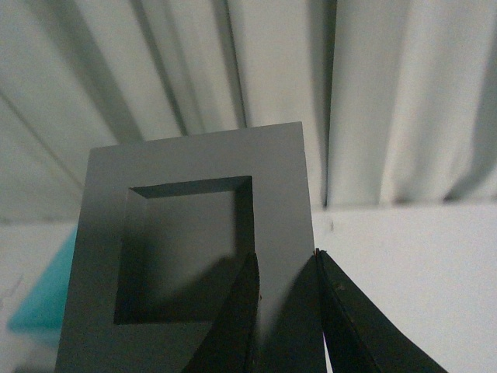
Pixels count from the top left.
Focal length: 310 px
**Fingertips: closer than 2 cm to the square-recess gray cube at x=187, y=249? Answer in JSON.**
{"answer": false}

